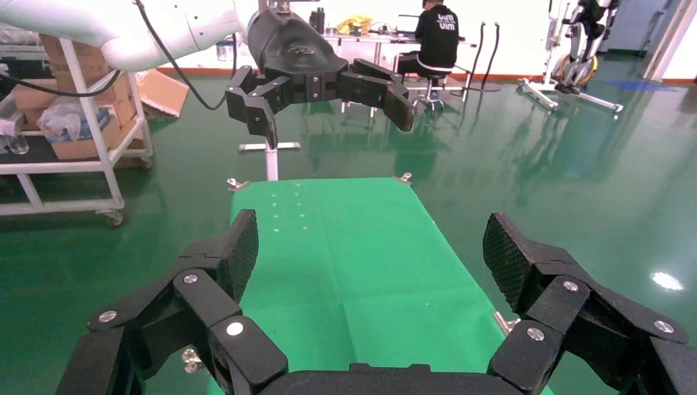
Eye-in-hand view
(1) Tell me how far into the scene the point at 620,198 sits, measured from the camera.
Solution: approximately 9.0 ft
(2) From the camera, how far is the point at 2,236?
Solution: approximately 6.7 ft
(3) Camera-to-point at 351,333 range?
Solution: approximately 2.4 ft
(4) Tell me how far into the scene the point at 665,270 sits, measured from the camera.
Solution: approximately 6.9 ft
(5) How much distance separates the camera from the point at 150,196?
Solution: approximately 7.9 ft
